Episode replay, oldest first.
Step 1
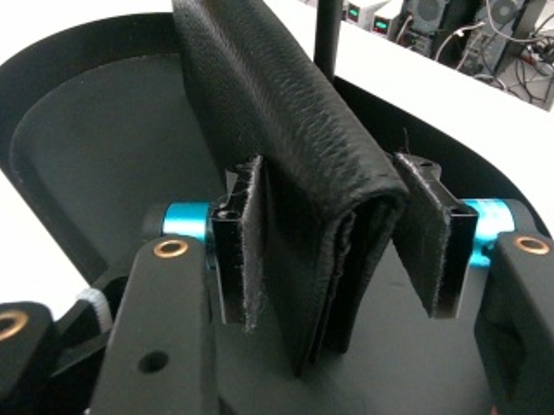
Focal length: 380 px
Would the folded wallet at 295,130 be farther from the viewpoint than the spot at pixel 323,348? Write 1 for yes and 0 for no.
0
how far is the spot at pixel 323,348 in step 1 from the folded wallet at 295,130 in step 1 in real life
My estimate is 8.4 centimetres.
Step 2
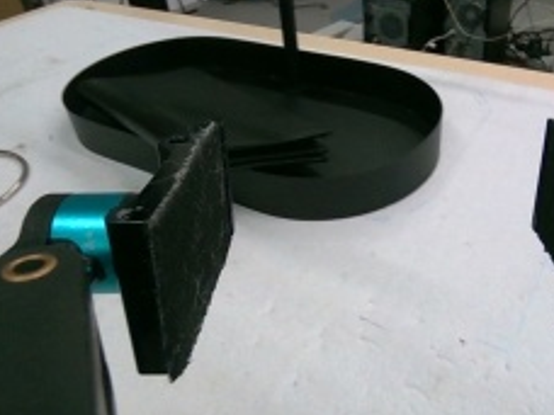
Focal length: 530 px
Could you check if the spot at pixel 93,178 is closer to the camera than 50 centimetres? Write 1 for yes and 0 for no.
1
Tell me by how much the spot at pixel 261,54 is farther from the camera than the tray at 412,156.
By about 15.5 centimetres.
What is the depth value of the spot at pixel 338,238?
Somewhere near 28.7 centimetres.
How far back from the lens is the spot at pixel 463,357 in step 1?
Close to 13.5 centimetres.
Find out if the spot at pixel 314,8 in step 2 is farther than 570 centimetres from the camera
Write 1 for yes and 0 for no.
0
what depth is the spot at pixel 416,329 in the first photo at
It's 14.3 centimetres away.
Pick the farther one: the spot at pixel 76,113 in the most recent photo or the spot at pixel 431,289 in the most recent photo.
The spot at pixel 76,113 in the most recent photo is more distant.
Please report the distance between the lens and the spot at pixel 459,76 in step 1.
Close to 28.9 centimetres.
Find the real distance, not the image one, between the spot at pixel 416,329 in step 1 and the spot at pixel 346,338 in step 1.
It comes to 3.2 centimetres.
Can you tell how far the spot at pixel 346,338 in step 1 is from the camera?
Depth: 13.0 centimetres.
